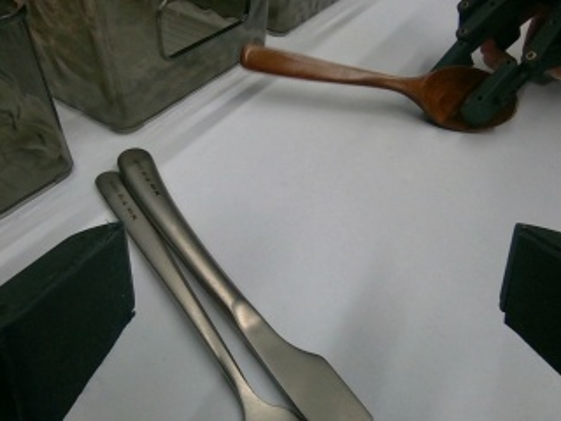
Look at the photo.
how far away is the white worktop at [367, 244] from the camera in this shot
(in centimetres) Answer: Depth: 17.8cm.
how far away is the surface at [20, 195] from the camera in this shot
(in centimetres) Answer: Depth: 16.9cm.
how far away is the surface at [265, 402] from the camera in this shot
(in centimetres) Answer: Depth: 12.6cm.
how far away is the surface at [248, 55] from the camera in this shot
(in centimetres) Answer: Depth: 23.9cm.
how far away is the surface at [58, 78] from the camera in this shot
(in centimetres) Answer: Depth: 20.8cm.
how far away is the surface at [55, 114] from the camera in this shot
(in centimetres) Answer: Depth: 16.6cm.
